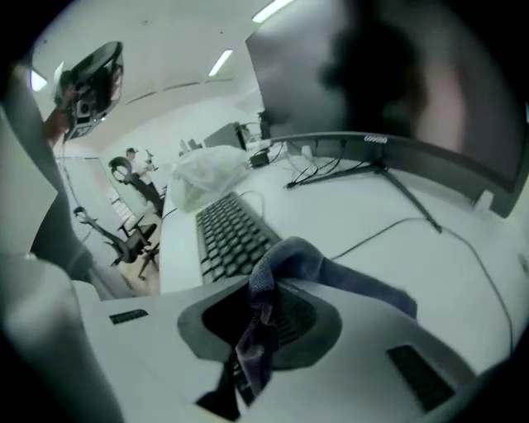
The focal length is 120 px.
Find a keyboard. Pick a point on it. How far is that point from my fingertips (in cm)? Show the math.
Where the fingertips would meet: at (256, 271), depth: about 10.7 cm
Keyboard: at (234, 237), depth: about 21.1 cm
Forward = object depth - fingertip depth = 21.1 - 10.7 = 10.4 cm
Right of the fingertips: about -4.5 cm
Down from the fingertips: about -1.1 cm
Distance = sqrt(forward^2 + right^2 + down^2) = sqrt(10.4^2 + (-4.5)^2 + (-1.1)^2) = 11.4 cm
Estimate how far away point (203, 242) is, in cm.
22.9
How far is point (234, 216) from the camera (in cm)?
26.0
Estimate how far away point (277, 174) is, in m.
0.42
